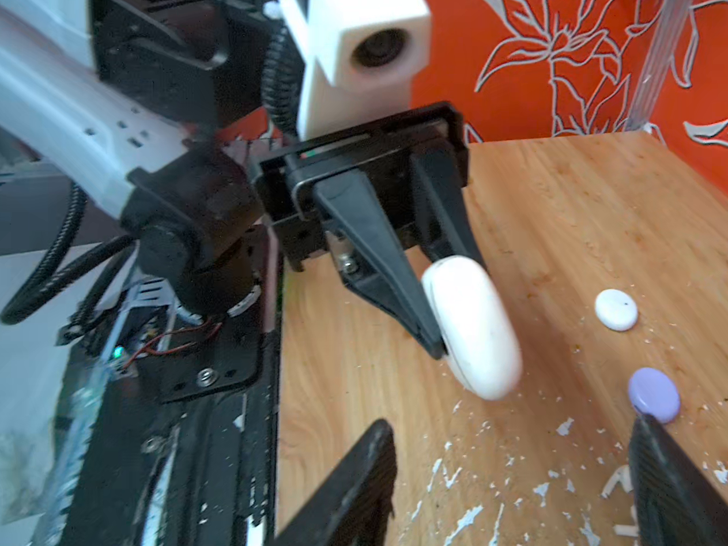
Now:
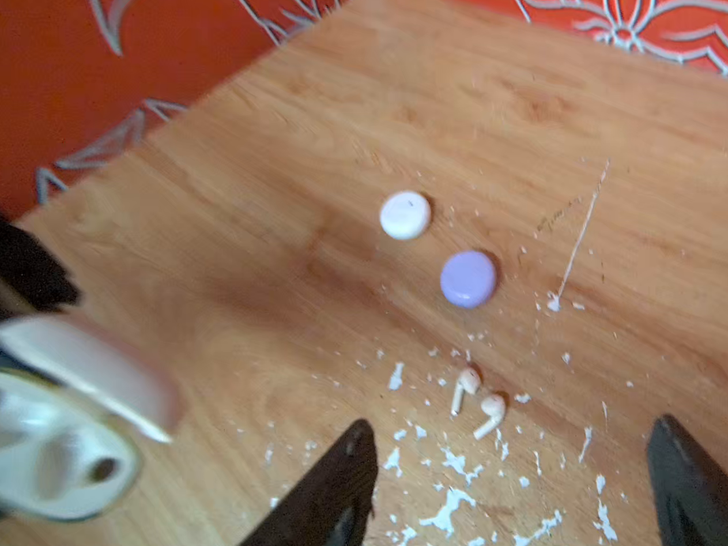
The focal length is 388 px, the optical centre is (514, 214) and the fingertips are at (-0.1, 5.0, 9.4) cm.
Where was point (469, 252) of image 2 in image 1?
[662, 375]
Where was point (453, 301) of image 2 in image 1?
[633, 402]
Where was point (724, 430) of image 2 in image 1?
out of view
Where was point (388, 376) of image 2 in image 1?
[559, 420]
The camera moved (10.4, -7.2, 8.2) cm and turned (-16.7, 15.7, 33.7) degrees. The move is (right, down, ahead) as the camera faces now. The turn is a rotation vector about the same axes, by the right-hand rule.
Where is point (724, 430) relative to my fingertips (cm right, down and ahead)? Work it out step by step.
Match in image 1: out of view, so can't triangulate
Depth by eye ≈ 27.5 cm
Right of the camera ≈ 14.9 cm
Down from the camera ≈ 14.4 cm
Offset = (right, down, depth) − fingertips = (14.9, 14.4, 27.5) − (-0.1, 5.0, 9.4) = (15.0, 9.4, 18.1) cm
Would closing now pinch that exact spot? no
